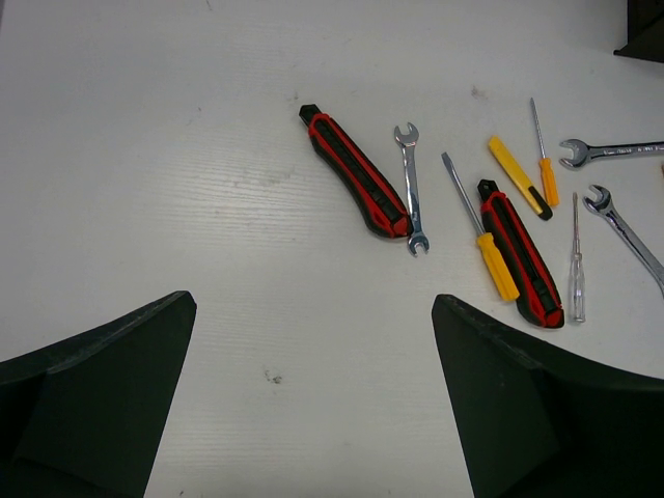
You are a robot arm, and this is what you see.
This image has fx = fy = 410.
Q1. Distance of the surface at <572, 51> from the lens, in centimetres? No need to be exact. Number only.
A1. 45

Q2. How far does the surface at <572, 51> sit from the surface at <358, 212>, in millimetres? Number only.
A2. 309

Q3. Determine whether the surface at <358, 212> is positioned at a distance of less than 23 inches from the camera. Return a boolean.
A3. True

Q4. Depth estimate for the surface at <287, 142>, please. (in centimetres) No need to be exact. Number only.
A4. 40

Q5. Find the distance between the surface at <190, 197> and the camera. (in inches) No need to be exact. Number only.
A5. 15

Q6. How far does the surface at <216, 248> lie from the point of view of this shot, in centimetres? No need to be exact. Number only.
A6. 38

